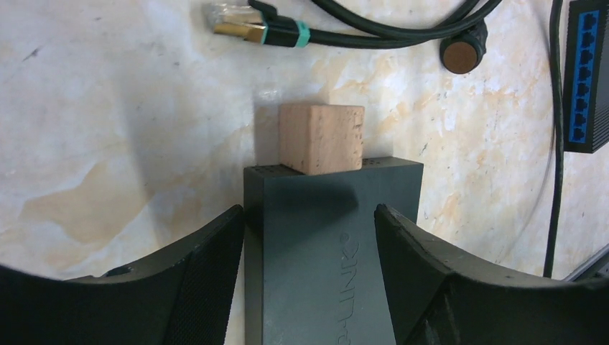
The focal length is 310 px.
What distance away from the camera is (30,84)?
0.105 meters

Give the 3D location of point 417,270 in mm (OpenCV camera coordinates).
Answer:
(32, 29, 91)

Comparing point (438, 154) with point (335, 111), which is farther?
point (438, 154)

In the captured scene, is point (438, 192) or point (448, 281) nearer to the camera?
point (448, 281)

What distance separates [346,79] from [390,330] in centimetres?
15.5

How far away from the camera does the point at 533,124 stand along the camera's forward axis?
0.931 feet

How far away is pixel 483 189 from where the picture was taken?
0.263m

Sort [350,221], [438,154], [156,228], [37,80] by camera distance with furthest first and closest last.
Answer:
[438,154]
[350,221]
[156,228]
[37,80]

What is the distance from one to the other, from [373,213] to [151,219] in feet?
0.353

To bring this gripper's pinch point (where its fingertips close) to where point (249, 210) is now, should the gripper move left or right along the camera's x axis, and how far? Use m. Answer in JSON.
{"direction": "left", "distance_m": 0.028}

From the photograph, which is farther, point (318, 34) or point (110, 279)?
point (318, 34)

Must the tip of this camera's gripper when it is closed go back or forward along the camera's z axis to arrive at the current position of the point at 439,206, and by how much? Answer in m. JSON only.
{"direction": "forward", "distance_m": 0.087}

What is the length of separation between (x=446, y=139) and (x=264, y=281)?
0.533 ft

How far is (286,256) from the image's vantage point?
144 mm

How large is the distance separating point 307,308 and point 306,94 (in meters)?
0.109

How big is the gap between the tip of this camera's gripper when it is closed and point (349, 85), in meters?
0.074

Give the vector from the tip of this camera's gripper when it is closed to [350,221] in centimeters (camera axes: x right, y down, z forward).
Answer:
(2.1, 0.6, 0.9)

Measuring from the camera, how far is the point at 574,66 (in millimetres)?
285

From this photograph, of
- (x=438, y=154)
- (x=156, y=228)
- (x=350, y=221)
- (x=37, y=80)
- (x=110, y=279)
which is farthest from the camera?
(x=438, y=154)

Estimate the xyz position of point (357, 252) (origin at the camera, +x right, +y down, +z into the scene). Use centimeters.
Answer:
(2.6, 4.3, 16.7)

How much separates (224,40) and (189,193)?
0.226ft

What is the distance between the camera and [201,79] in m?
0.132

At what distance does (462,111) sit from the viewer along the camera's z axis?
226 millimetres

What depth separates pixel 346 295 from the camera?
0.170 metres

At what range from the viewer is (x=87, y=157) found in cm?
11.7

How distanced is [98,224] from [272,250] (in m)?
0.071

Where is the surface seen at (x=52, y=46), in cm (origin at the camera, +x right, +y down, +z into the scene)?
(-8.8, -4.3, 10.5)
